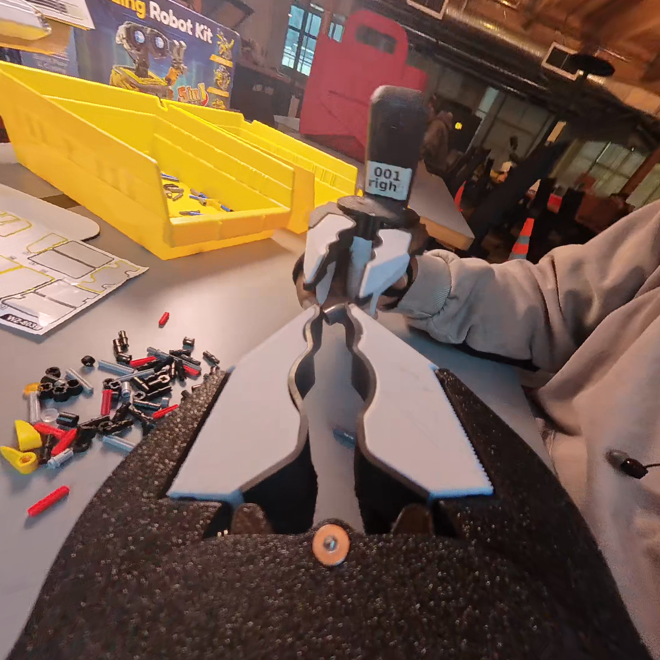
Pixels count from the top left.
- estimated depth of the spot at [261, 230]: 44.2 cm.
- camera depth of the spot at [163, 252]: 35.2 cm.
- depth at the spot at [251, 281]: 38.5 cm.
